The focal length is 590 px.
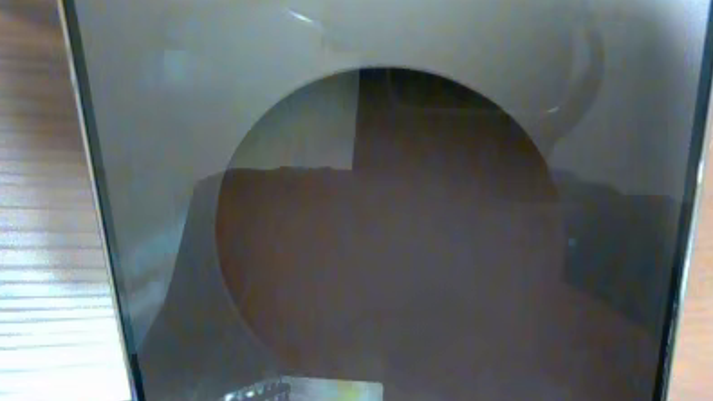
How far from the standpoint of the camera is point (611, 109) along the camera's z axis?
7.1cm

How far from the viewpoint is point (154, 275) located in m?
0.082

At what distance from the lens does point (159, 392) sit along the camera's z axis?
8.6 centimetres

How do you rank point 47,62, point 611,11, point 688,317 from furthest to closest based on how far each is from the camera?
point 688,317
point 47,62
point 611,11

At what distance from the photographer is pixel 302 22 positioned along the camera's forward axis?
72 mm

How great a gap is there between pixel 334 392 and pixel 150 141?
0.140ft

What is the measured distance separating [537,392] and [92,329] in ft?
0.364

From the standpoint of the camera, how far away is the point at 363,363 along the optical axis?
8.3cm

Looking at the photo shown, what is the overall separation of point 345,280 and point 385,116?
0.023m

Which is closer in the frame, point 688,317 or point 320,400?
point 320,400

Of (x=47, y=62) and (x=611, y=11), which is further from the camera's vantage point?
(x=47, y=62)

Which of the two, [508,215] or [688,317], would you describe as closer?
[508,215]

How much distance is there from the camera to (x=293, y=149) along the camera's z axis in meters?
0.076

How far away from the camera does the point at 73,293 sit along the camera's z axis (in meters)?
0.144

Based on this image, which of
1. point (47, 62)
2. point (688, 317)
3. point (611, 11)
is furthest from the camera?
point (688, 317)

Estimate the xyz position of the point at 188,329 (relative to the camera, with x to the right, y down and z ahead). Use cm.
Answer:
(-2.3, 1.8, 8.4)

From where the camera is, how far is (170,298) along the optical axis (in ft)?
0.271

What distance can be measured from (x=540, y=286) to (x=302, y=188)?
0.114 ft

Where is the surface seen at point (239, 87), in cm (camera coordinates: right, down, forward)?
(-1.4, -1.4, 7.5)

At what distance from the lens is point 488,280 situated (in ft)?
0.257

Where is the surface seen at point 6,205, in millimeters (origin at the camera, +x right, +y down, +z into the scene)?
(-78, 1, 136)

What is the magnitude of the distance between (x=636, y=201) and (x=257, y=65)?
51 mm

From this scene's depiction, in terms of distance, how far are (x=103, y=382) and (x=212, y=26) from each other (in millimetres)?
111
